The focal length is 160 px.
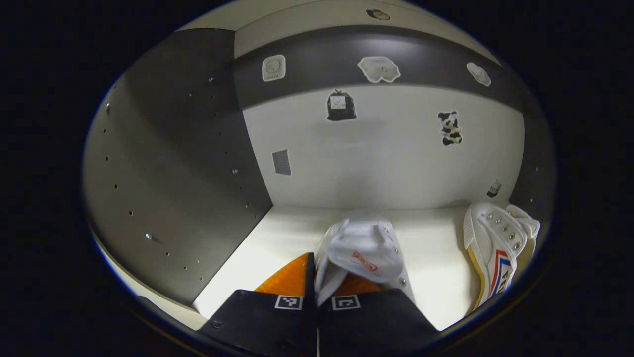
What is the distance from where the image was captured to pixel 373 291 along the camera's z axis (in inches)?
2.80

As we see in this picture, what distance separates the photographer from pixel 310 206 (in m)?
0.265

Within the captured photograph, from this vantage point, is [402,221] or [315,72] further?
[402,221]

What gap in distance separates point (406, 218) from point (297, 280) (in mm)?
185

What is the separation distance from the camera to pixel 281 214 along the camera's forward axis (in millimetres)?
265

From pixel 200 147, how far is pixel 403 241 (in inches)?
11.08

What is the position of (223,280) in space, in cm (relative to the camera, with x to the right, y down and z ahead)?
(-12.0, 14.7, 13.6)

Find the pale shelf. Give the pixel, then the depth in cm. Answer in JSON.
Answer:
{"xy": [277, 233], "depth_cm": 22.3}

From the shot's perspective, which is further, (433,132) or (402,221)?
(402,221)

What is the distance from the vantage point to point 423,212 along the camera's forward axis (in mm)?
204

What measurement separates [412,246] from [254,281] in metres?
0.199

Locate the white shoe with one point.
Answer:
(364, 250)

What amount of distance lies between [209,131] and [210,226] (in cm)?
13.4

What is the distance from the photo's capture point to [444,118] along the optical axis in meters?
0.127

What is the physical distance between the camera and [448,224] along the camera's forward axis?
16.4cm

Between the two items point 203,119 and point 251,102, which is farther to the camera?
point 251,102

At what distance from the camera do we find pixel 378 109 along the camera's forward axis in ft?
0.494

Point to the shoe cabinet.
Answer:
[173,163]

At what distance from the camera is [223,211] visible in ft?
0.588

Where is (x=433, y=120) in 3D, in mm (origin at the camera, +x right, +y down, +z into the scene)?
(135, -78, 135)
